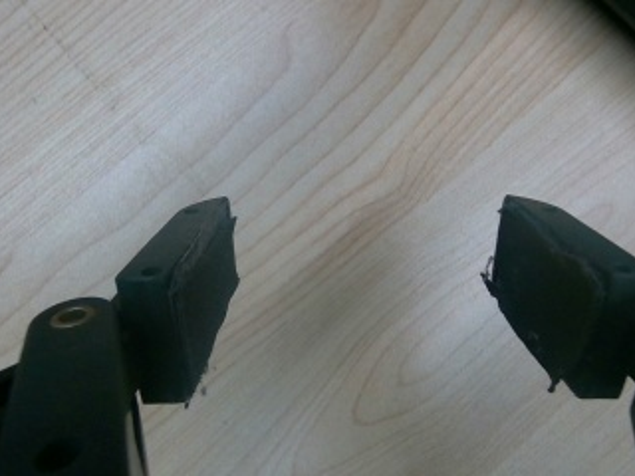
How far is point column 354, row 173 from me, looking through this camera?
By my estimate, point column 354, row 173 is 16.3 centimeters from the camera.
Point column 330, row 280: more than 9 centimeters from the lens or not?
yep
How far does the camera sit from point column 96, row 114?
Looking through the camera, point column 96, row 114 is about 16.8 centimeters away.
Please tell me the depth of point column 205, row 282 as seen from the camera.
In camera coordinates, point column 205, row 282 has a depth of 8.8 centimeters.
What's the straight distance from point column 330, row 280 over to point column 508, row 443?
The vector from point column 330, row 280 to point column 508, row 443 has a length of 9.0 centimeters.
